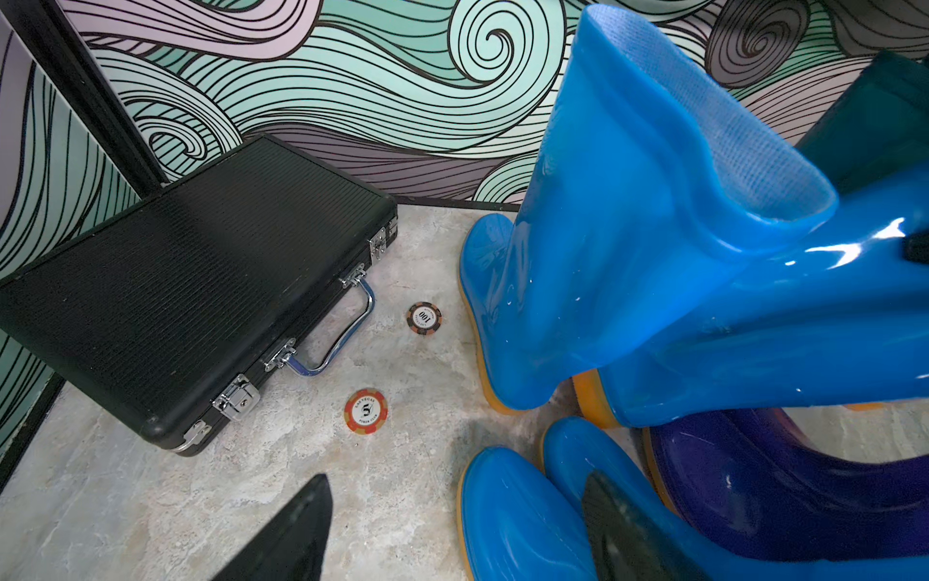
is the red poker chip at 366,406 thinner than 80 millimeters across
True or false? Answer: true
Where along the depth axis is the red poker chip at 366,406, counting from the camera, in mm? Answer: Approximately 312 millimeters.
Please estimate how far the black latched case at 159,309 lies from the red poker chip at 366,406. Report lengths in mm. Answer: Around 187 millimeters.
